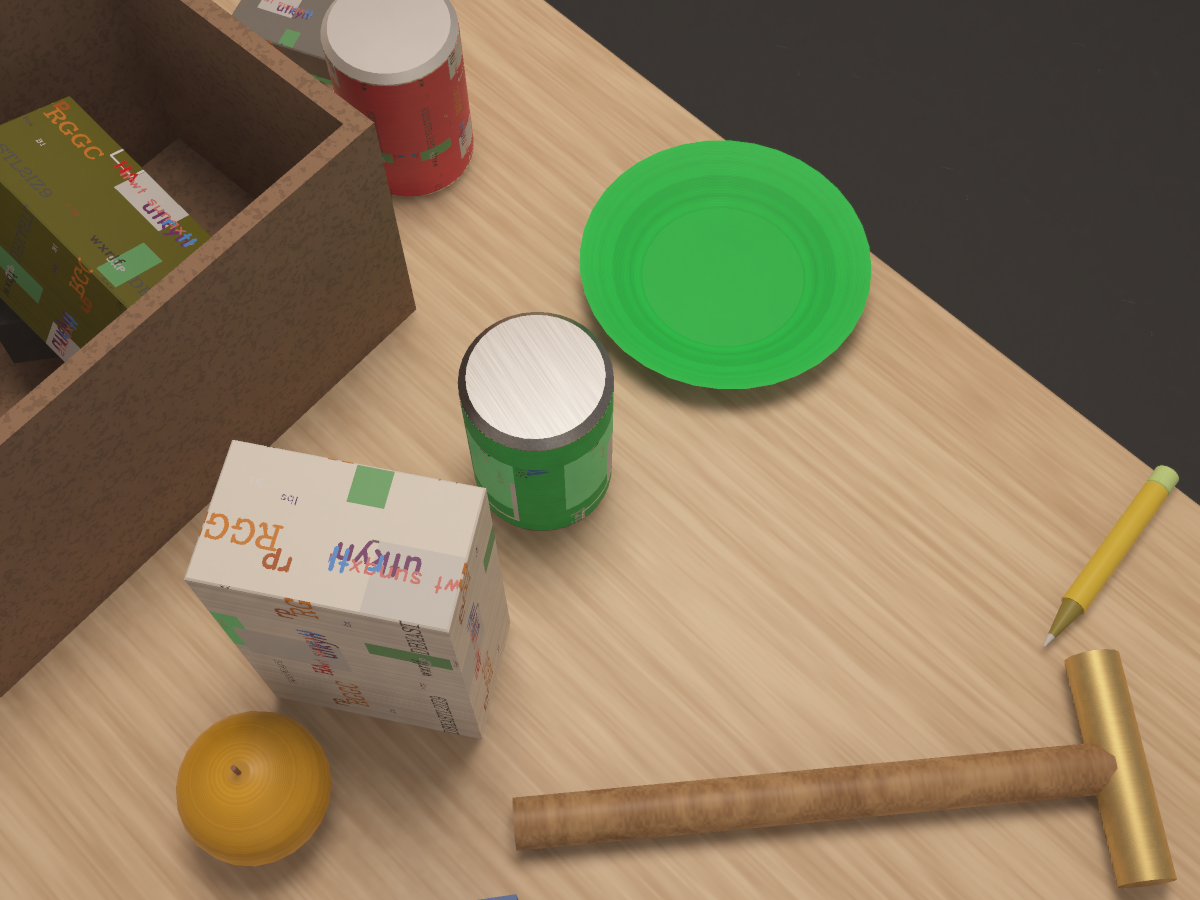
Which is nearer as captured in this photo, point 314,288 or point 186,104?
point 314,288

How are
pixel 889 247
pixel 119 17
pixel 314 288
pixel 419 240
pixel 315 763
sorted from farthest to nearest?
pixel 889 247, pixel 419 240, pixel 119 17, pixel 314 288, pixel 315 763

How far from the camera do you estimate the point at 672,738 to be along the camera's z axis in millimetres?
708

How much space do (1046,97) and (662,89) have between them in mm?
518

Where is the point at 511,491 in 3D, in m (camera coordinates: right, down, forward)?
(-0.044, 0.021, 0.707)

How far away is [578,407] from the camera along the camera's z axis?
0.66 meters

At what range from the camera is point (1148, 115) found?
1901 mm

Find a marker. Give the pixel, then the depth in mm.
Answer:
[1113, 549], 736 mm

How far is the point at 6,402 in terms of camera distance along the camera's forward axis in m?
0.78

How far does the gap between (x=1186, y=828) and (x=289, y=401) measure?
503 mm

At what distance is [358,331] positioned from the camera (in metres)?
0.77

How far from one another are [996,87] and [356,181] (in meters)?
1.45

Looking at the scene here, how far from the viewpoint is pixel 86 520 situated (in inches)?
26.57

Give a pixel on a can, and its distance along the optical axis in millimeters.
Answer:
[539,418], 659 millimeters

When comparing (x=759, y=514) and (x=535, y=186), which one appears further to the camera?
(x=535, y=186)

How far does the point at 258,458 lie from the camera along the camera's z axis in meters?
0.57

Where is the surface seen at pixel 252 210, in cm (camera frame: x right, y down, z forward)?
(-15.6, -10.7, 63.5)

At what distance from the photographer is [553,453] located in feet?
2.17

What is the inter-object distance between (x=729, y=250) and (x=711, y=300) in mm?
35
